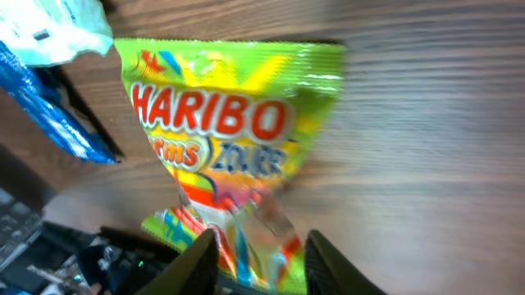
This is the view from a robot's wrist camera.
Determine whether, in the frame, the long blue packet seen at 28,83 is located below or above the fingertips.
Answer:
above
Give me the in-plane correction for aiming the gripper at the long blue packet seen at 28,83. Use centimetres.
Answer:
17.3 centimeters to the left, then 3.3 centimeters up
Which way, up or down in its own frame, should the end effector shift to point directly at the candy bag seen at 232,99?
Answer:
up
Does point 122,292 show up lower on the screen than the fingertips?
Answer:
yes
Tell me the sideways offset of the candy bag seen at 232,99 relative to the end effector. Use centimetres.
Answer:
1.5 centimeters to the left
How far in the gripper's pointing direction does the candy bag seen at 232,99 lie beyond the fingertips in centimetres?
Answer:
7.1 centimeters
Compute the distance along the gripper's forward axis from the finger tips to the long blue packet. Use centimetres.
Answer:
12.4 centimeters
